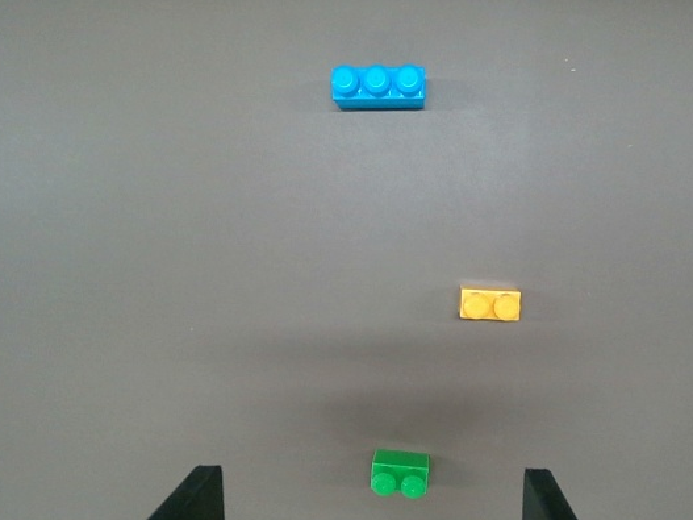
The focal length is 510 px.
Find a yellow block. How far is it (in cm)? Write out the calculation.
Location: (499, 304)
Edge pixels: (459, 303), (520, 305)
Apparent size = √((520 − 459)² + (305 − 303)²) = 61 px
Physical size ≈ 6.3 cm
Depth = focal length × physical size ÷ apparent size = 510 × 6.3 ÷ 61 = 52.7 cm
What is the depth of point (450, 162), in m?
0.557
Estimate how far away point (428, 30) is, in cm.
54.0
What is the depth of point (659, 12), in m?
0.531
